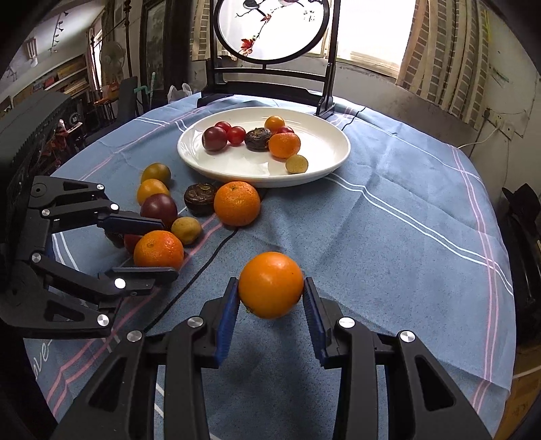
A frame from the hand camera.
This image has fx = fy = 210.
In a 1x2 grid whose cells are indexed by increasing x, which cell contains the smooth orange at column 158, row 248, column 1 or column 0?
column 0
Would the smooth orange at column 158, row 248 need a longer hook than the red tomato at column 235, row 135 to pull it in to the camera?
no
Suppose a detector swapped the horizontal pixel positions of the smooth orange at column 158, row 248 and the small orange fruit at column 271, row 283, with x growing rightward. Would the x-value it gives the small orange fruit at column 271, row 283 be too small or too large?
too small
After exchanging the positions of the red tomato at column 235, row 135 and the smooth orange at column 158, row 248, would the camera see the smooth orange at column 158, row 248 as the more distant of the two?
yes
